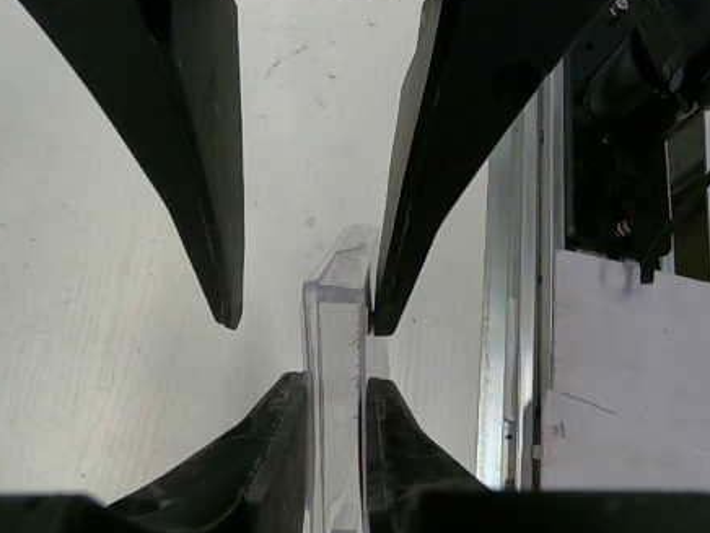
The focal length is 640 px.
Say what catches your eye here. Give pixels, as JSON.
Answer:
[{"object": "flat clear plastic case", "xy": [337, 351]}]

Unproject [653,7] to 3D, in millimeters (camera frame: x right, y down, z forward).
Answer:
(155, -133, 338)

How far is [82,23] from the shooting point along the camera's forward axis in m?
0.091

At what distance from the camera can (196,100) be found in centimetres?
11.0

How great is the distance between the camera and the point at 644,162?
428 millimetres

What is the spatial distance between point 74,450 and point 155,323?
0.073 metres

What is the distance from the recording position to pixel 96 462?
300 millimetres

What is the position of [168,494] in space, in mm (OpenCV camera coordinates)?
(-23, 29, 78)

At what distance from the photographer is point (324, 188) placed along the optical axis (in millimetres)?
379

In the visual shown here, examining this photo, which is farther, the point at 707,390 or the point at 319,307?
the point at 707,390

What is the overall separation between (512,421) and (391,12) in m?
0.276

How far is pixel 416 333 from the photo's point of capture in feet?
1.177

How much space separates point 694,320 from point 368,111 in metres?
0.245

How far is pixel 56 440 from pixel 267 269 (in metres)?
0.136

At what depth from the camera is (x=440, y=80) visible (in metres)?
0.100

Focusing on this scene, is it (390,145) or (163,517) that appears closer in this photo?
(163,517)

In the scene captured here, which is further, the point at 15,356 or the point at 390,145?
the point at 390,145

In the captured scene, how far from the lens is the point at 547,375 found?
14.38 inches
